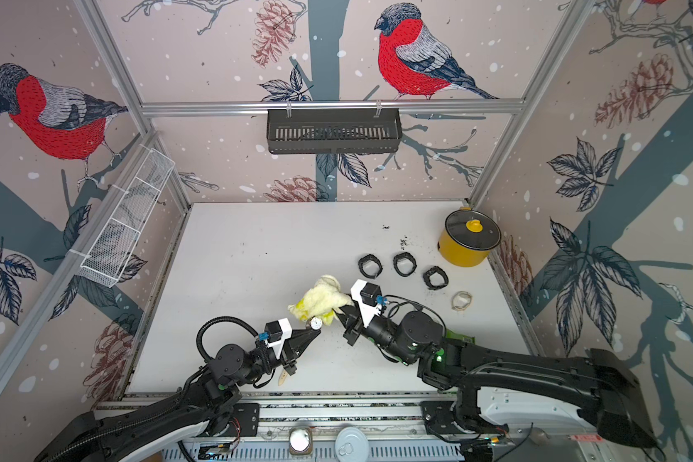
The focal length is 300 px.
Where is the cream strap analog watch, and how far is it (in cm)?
(460, 300), 95.9 cm
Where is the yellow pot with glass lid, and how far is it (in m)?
(468, 235), 0.975 m
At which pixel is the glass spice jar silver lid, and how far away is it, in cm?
(300, 437), 63.6 cm
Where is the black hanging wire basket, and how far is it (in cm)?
(325, 130), 107.9 cm
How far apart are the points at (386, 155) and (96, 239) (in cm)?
93.0
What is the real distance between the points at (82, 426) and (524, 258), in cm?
116.0
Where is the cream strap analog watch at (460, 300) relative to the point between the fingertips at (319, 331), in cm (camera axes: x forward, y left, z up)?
27.4, -45.4, 0.6
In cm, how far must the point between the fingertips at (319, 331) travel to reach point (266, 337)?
14.5
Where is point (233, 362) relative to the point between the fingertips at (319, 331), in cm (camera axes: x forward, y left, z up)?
-11.1, 16.5, -2.3
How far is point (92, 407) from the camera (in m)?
0.76
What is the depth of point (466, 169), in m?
1.16
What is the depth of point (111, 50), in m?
0.80
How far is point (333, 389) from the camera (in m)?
0.80
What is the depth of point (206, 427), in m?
0.62
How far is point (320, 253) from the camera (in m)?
1.07
